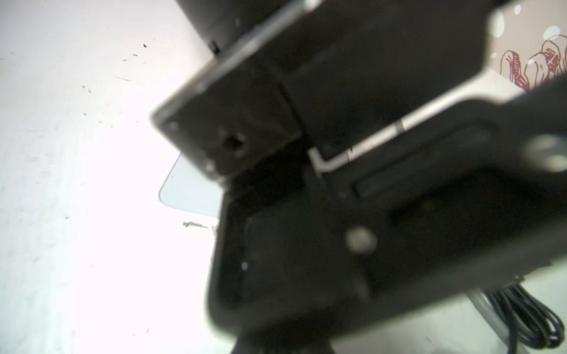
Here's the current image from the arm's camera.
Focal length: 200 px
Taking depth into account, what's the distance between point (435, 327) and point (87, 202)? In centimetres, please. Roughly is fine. 20 cm
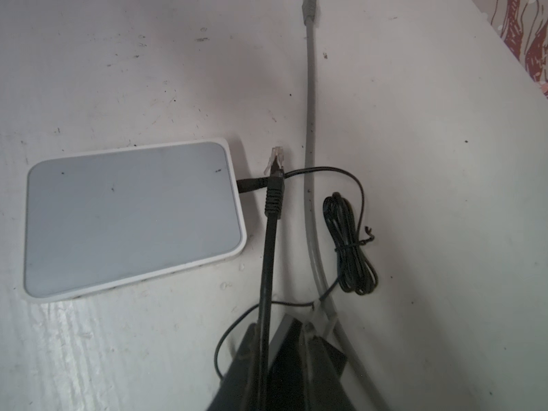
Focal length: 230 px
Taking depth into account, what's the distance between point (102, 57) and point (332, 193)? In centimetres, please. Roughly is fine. 19 cm
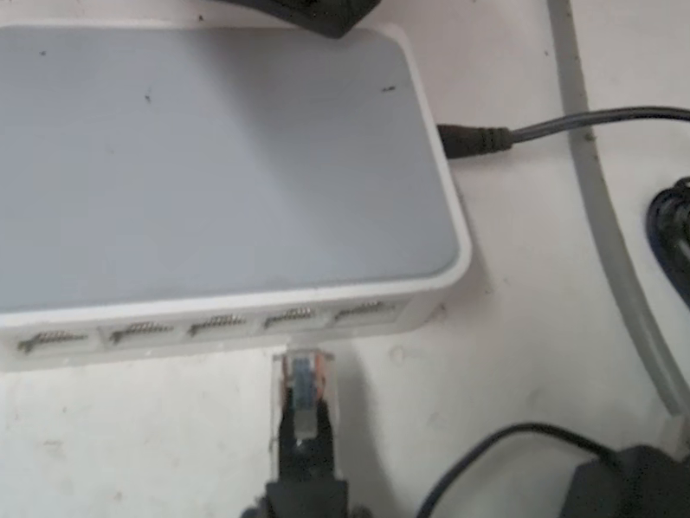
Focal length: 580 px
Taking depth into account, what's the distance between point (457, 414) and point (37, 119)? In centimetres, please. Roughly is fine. 10 cm
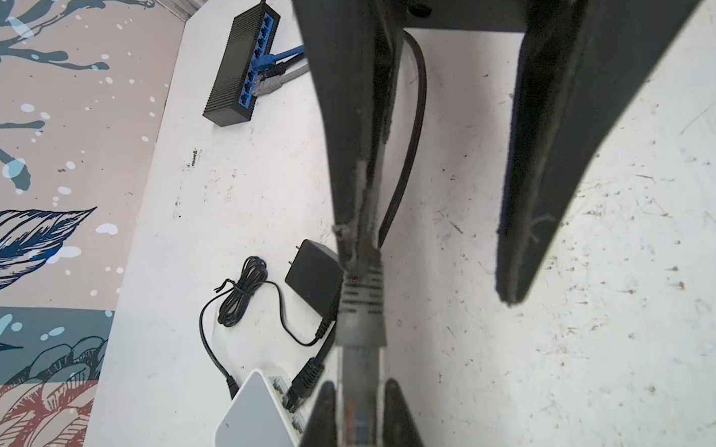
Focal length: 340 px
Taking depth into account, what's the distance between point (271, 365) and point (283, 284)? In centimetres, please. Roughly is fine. 6 cm
